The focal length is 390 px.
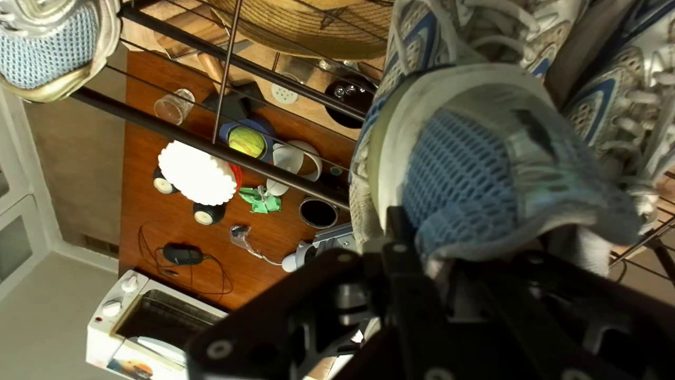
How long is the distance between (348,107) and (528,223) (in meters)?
0.421

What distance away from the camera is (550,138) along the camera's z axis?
0.121m

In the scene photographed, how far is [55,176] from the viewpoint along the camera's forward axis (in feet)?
6.750

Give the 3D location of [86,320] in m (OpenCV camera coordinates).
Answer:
(-1.433, 0.728, 2.186)

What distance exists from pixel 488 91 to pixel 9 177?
2.441 meters

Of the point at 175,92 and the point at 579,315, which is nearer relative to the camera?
the point at 579,315

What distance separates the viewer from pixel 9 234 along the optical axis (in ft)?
6.717

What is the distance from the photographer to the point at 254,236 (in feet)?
2.959

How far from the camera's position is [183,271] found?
104.8 cm

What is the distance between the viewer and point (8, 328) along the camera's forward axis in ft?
6.691

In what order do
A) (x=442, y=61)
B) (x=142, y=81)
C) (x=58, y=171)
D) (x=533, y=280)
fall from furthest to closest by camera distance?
(x=58, y=171), (x=142, y=81), (x=442, y=61), (x=533, y=280)

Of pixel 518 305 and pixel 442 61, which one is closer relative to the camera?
pixel 518 305

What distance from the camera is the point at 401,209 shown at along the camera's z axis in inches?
6.13

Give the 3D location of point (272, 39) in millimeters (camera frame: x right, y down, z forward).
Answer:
(-76, -170, 432)

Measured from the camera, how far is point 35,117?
5.975ft

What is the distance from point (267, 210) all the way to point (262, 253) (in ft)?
0.560

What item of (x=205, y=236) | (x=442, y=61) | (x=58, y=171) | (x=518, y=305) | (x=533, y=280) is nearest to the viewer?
(x=518, y=305)

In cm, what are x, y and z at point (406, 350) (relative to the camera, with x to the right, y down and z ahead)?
(1.3, 3.1, 7.6)

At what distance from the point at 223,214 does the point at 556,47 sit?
757 millimetres

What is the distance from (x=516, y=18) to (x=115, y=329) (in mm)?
1079

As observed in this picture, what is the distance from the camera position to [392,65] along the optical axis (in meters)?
0.239

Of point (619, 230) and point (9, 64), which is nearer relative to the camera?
point (619, 230)

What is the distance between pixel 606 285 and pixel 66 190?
2540 millimetres
